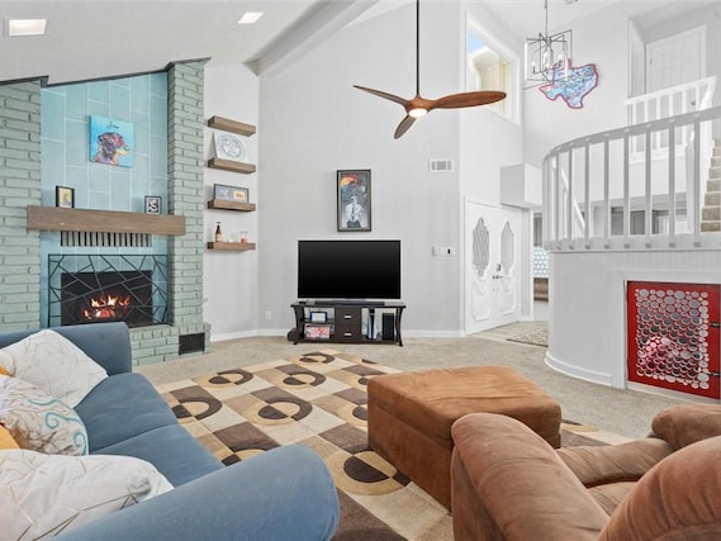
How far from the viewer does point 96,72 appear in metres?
3.75

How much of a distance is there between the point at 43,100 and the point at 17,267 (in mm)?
1619

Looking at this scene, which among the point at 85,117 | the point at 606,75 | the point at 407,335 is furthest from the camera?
the point at 606,75

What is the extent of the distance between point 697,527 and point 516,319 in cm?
660

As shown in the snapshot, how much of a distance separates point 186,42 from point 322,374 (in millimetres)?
3531

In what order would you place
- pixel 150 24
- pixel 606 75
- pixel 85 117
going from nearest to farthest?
pixel 150 24 → pixel 85 117 → pixel 606 75

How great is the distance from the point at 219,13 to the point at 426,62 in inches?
115

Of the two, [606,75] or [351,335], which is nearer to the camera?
[351,335]

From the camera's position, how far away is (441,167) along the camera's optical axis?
17.8 feet

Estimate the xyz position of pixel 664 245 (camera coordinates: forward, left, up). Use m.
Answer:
(3.01, -2.27, 0.19)

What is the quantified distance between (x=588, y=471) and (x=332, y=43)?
18.9 feet

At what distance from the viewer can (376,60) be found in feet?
17.9

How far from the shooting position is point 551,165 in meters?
3.96

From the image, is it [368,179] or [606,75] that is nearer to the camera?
[368,179]

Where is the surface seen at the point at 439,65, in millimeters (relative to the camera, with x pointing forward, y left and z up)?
(5471, -1082, 2837)

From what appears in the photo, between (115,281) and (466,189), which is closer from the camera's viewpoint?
(115,281)

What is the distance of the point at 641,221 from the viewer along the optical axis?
7.32 metres

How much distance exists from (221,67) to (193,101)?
2.84 ft

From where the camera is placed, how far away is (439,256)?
17.6ft

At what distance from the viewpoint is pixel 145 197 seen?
14.1 ft

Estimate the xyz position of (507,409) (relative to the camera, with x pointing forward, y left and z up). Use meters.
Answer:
(1.68, -0.62, -0.59)

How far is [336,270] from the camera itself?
4.97m

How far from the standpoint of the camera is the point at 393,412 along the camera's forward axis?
1888 mm
